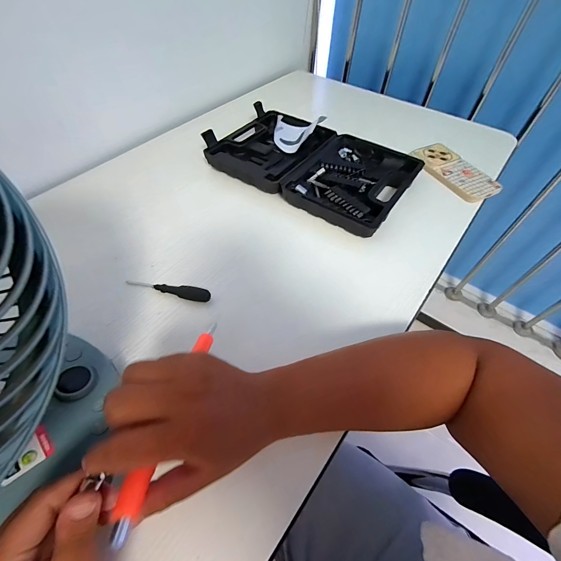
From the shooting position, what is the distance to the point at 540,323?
106.0 centimetres

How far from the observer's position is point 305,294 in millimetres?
390

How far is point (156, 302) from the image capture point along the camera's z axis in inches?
14.29

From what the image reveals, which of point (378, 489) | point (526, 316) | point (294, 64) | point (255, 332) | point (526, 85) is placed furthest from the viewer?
point (526, 316)

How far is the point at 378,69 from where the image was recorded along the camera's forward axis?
0.80 m

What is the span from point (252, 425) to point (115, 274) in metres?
0.30

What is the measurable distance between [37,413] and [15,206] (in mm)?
109

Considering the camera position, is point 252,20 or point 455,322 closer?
point 252,20

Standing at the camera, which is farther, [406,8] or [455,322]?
[455,322]

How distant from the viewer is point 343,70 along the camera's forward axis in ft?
2.83

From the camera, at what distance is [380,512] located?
376mm

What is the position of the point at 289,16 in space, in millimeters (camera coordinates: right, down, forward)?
(24, -740, 811)

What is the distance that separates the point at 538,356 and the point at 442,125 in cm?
89.0

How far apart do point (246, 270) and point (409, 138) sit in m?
0.69

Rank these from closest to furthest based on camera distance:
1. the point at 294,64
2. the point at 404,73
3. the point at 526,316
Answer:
1. the point at 404,73
2. the point at 294,64
3. the point at 526,316

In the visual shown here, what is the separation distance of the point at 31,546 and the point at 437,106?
102.6 centimetres

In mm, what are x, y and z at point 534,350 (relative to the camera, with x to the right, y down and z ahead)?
(905, 251, 1031)

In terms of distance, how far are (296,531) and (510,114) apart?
3.223ft

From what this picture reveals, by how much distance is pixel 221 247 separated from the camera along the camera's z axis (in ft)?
1.41

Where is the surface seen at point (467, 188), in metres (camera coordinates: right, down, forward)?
(0.319, -0.158, 0.494)

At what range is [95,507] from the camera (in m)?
0.17

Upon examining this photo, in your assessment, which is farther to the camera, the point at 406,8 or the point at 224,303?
the point at 406,8

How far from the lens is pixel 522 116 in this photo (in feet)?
2.28
